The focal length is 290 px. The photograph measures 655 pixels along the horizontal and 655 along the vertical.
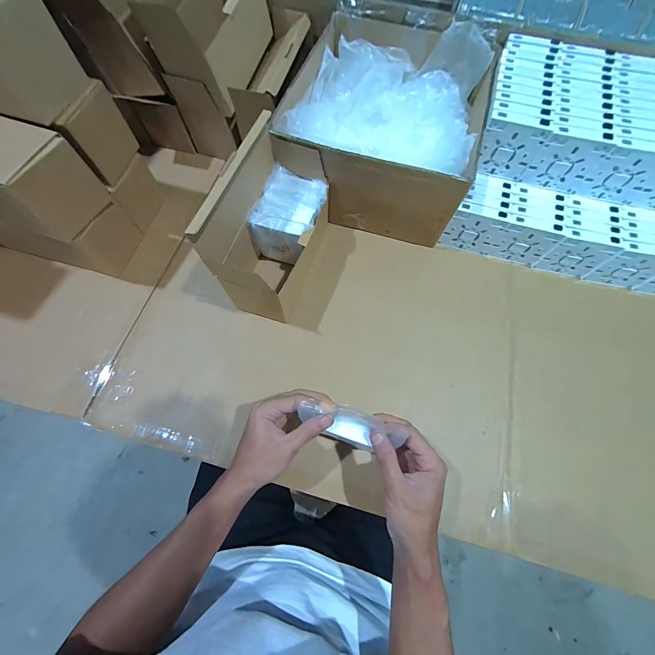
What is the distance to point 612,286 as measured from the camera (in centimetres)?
51.2

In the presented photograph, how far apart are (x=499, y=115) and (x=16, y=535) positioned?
5.759 feet

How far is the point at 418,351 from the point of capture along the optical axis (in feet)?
1.532

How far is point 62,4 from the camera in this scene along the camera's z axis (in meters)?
0.425

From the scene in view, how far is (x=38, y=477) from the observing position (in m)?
1.054

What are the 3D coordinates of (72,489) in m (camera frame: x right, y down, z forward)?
(-0.901, 0.571, 1.032)

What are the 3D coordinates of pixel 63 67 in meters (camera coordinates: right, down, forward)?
(-0.325, -0.320, 0.359)

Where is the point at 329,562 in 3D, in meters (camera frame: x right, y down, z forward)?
(0.002, 0.337, 0.418)

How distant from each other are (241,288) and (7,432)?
4.656 feet

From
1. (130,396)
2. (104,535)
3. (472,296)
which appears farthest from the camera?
(104,535)

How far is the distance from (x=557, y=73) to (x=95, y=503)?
164.6 centimetres

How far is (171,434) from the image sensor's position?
0.411 metres

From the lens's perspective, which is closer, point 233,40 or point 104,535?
point 233,40

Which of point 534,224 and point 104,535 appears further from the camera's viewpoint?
point 104,535

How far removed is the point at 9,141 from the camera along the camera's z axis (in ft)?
1.489

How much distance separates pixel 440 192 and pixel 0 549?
1.675m

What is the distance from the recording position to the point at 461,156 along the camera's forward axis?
439 mm

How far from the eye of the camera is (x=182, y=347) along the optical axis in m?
0.465

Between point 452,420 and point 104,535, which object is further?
point 104,535

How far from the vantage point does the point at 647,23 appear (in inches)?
64.98

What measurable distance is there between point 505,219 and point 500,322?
16.7 cm

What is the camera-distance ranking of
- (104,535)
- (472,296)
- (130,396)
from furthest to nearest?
(104,535) > (472,296) > (130,396)

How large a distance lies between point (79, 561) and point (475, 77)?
1.719m
